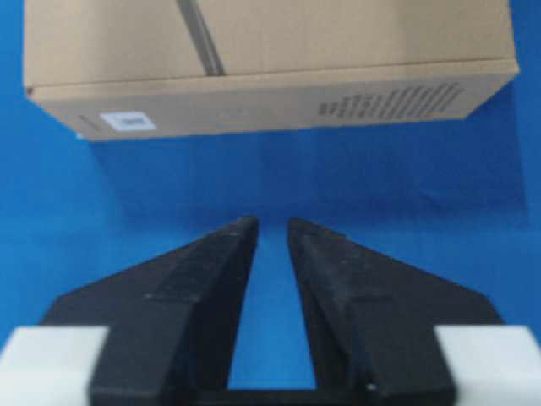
sensor-to-point (188, 224) distance:
29.2 centimetres
depth order point (144, 196) vs point (113, 52) - farther:
Point (144, 196)
point (46, 262) camera distance:
28.9 centimetres
depth of point (204, 68):
23.2 centimetres
point (31, 44) distance from lens:
23.3 centimetres
point (148, 209) range from camera:
29.3 centimetres
3D distance between point (46, 262) and point (31, 44):
11.4 centimetres
